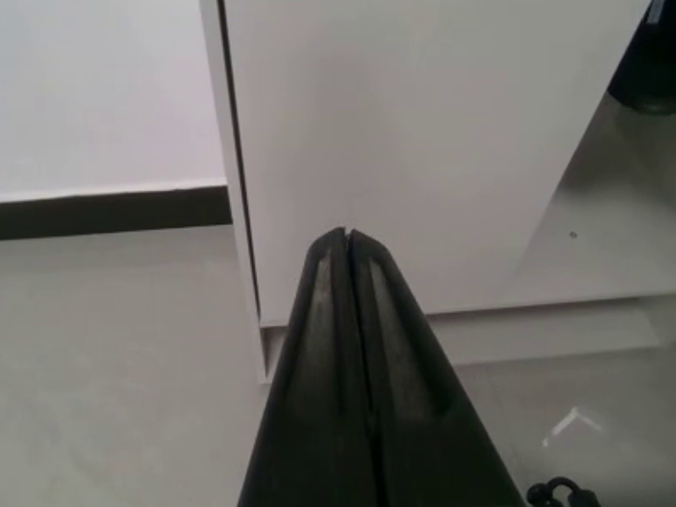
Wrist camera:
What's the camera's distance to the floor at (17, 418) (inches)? 20.4 in
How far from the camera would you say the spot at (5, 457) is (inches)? 19.4 in
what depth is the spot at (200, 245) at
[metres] 0.655 m
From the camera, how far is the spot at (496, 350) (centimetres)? 59.5 cm
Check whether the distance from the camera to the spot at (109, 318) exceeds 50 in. No
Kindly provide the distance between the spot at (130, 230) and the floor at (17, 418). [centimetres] 24.6 cm
